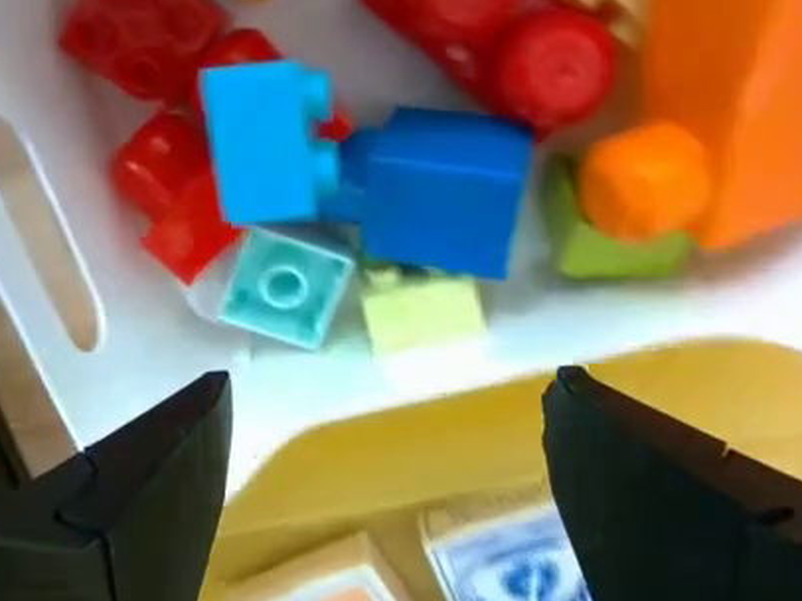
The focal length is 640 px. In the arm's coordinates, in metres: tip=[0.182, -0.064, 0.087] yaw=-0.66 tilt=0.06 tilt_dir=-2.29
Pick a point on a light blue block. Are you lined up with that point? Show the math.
Light blue block: pixel (291, 273)
Where the gripper would land: (365, 252)
Gap right in the image ≈ -0.021 m
Gap up in the image ≈ -0.010 m
Image right, in the arm's axes = (cos(yaw), sin(yaw)) = (cos(-0.66), sin(-0.66)) = (0.790, -0.613)
Image up, in the arm's axes = (-sin(yaw), cos(yaw)) = (0.613, 0.790)
Move = gap right × image right + gap up × image up = -0.021 × (0.790, -0.613) + (-0.010) × (0.613, 0.790) = (-0.023, 0.005) m
New position = tip + move = (0.182, -0.064) + (-0.023, 0.005) = (0.159, -0.059) m
Distance to move = √((-0.023)² + 0.005²) = 0.024 m
Lined up (within 0.02 m)? 0.024 ≥ 0.02, so no
